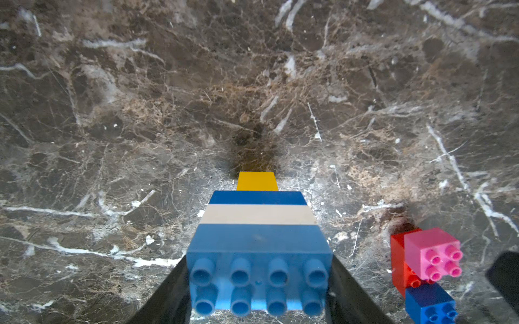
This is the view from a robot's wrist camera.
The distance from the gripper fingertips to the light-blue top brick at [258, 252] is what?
Approx. 2.3 cm.
